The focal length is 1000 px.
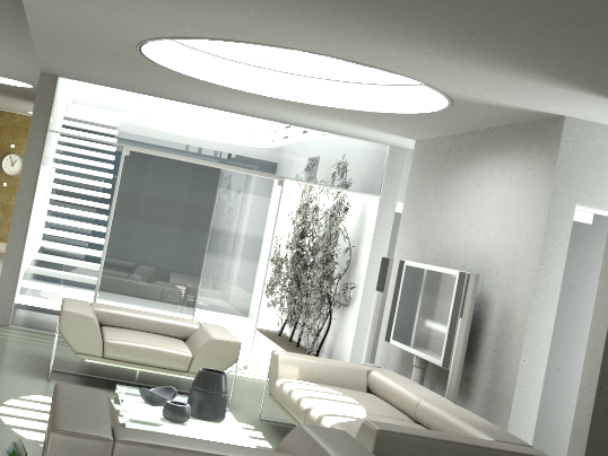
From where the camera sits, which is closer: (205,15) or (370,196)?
(205,15)

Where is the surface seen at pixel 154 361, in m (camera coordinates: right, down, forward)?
(-1.19, 1.07, 7.95)

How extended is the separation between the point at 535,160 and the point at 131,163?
4.56m

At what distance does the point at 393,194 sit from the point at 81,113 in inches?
139

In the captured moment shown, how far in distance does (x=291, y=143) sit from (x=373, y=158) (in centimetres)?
94

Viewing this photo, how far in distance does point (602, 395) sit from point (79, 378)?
13.4 ft

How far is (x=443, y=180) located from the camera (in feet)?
31.0

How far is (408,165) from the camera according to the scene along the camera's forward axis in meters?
11.3

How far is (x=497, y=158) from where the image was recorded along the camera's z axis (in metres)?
8.37

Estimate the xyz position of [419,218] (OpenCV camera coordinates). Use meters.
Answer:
(1.11, -0.10, 9.88)

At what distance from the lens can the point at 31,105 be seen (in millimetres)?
21833

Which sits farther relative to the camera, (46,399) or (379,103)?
(379,103)

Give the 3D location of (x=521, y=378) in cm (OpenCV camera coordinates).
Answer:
(153, 107, 735)

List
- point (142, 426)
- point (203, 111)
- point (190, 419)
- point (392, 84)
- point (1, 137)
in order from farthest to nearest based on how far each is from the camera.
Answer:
point (1, 137), point (203, 111), point (392, 84), point (190, 419), point (142, 426)

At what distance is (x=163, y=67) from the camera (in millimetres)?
8439

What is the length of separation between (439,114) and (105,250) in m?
4.02

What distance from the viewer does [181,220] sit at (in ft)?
35.1

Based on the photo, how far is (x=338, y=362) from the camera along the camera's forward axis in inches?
314

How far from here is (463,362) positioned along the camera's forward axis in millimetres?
8271

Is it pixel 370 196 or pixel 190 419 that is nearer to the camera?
pixel 190 419

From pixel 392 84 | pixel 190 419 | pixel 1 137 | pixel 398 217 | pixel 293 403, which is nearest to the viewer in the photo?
pixel 190 419

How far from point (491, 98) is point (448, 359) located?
82.8 inches

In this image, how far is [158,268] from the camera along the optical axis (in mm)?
10660
